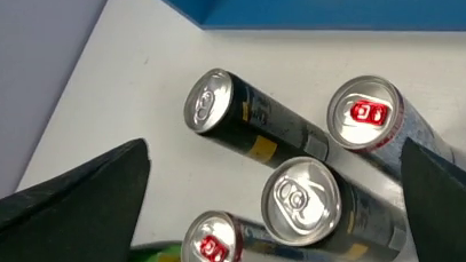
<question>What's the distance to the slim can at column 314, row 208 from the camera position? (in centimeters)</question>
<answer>It's roughly 26.5 centimeters from the lens.</answer>
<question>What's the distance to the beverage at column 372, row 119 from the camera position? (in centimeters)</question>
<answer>It's roughly 28.3 centimeters from the lens.</answer>
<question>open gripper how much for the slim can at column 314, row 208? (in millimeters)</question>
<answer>About 46 millimeters, judging by the image.</answer>
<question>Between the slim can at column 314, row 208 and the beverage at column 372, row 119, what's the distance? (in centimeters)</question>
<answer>I'd say 6.6 centimeters.</answer>
